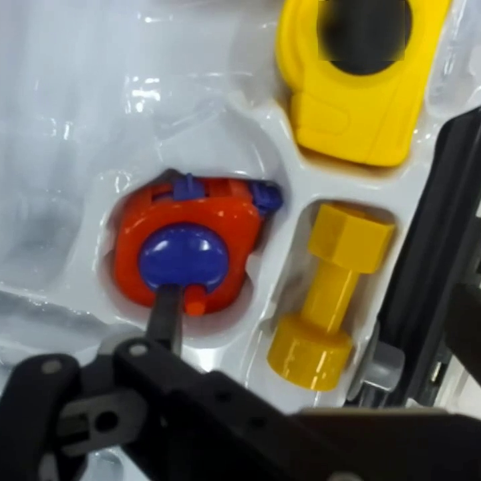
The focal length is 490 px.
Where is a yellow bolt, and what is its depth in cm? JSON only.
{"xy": [348, 242], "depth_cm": 15.9}
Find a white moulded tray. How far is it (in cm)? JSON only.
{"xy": [134, 89], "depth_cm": 19.3}
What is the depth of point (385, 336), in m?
0.184
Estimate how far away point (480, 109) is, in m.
0.163
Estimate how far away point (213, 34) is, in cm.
18.2
